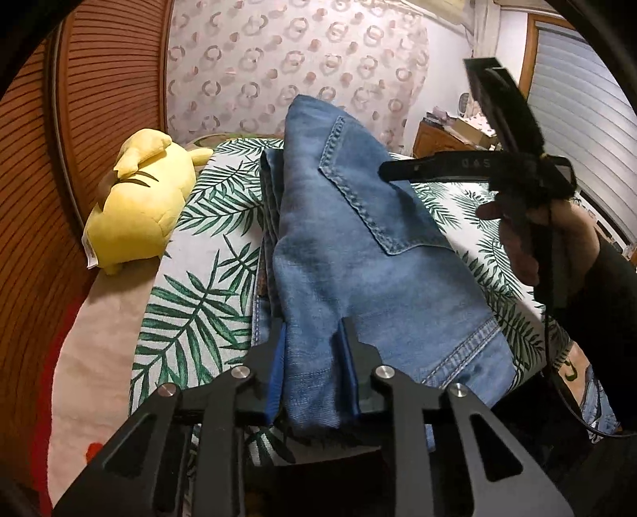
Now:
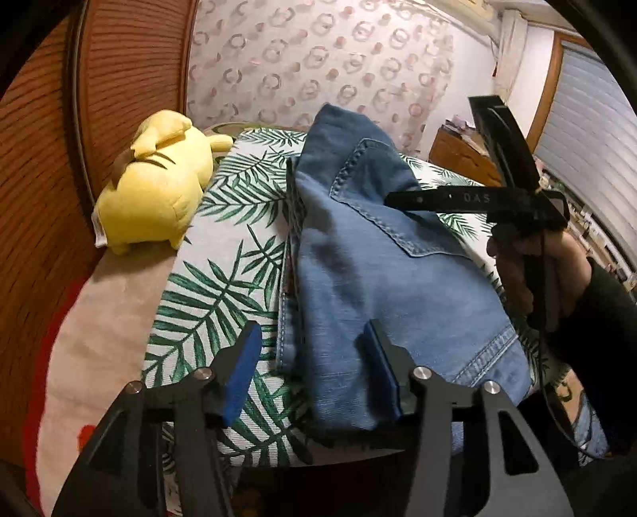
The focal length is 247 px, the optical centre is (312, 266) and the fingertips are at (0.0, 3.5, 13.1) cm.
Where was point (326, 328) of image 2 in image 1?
[302, 326]
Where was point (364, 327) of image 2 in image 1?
[337, 326]
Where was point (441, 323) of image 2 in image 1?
[417, 320]
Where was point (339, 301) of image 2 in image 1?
[313, 298]
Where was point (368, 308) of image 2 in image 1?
[341, 306]
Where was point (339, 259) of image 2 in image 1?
[315, 254]
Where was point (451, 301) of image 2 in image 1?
[428, 296]
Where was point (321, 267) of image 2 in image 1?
[297, 263]
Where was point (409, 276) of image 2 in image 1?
[384, 273]
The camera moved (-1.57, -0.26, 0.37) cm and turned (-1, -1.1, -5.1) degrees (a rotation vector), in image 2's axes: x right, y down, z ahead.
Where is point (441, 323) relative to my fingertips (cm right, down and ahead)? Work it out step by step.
Match in image 1: (417, 320)
Lens distortion: too large to triangulate
Estimated depth ≈ 12.4 cm
Right of the camera ≈ 7.4 cm
Down from the camera ≈ 3.3 cm
Offset = (right, down, depth) − fingertips = (7.4, 3.3, 12.4) − (0.0, 3.5, 13.1) = (7.4, -0.2, -0.7) cm
Between the fingers? no
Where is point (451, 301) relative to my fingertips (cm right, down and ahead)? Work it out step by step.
Match in image 1: (428, 296)
Lens distortion: too large to triangulate
Estimated depth ≈ 13.5 cm
Right of the camera ≈ 8.7 cm
Down from the camera ≈ 2.1 cm
Offset = (right, down, depth) − fingertips = (8.7, 2.1, 13.5) − (0.0, 3.5, 13.1) = (8.7, -1.4, 0.4) cm
Between the fingers? no
